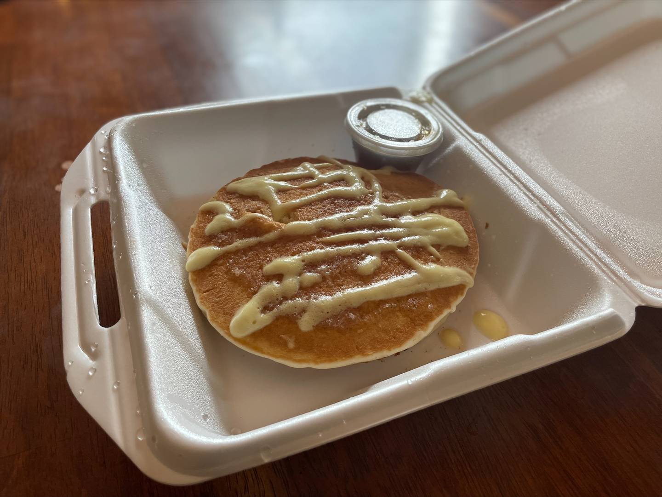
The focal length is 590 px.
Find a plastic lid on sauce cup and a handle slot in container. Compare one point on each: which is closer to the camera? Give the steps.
Plastic lid on sauce cup: pixel (394, 128), depth ≈ 36.4 cm
Handle slot in container: pixel (105, 266), depth ≈ 32.3 cm
Comparison: 32.3 < 36.4
Closer to the camera: handle slot in container
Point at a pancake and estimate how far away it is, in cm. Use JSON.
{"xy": [329, 260], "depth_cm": 29.8}
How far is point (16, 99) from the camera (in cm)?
43.3
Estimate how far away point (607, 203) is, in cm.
32.5
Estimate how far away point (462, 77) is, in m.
0.41
